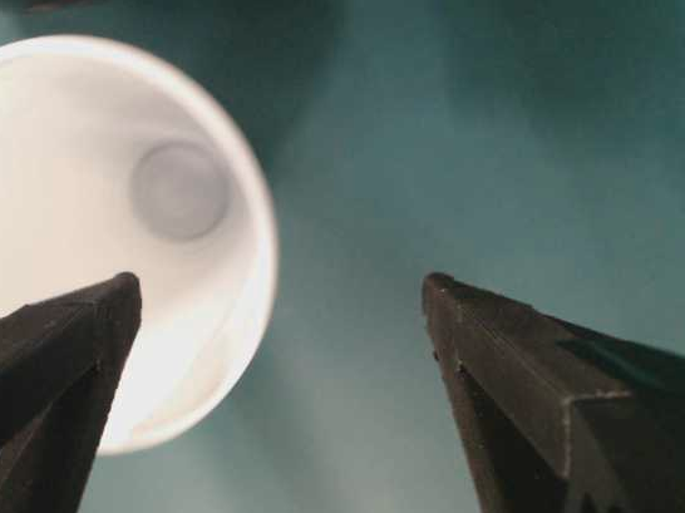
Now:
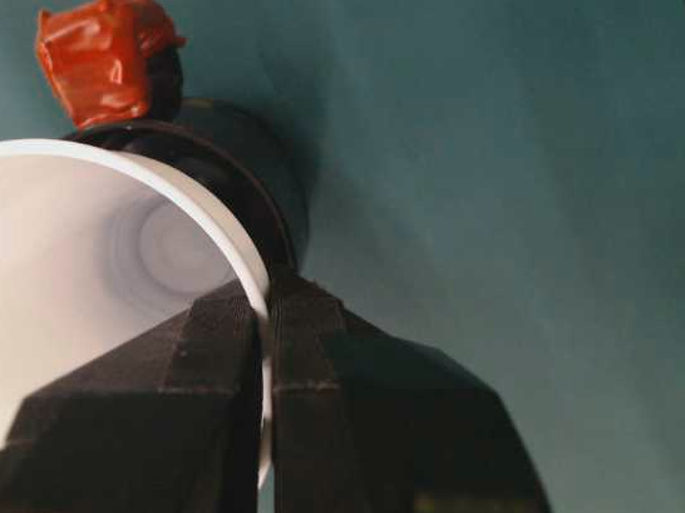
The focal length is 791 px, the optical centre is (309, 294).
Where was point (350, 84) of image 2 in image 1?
out of view
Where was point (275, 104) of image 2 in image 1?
out of view
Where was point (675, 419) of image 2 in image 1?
[638, 126]
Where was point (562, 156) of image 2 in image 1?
out of view
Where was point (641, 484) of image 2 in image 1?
[603, 220]
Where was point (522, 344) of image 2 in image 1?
[439, 28]
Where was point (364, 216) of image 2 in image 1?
out of view
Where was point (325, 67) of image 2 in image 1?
out of view
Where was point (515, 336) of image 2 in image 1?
[429, 19]
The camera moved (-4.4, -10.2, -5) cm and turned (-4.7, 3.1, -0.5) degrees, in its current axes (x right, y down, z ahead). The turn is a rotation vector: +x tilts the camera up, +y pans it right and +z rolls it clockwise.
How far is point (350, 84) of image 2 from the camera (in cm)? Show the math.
In image 1: out of view, so can't triangulate
Depth by eye ≈ 22.6 cm
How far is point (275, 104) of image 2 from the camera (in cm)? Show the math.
In image 1: out of view, so can't triangulate
Depth by eye ≈ 23.0 cm
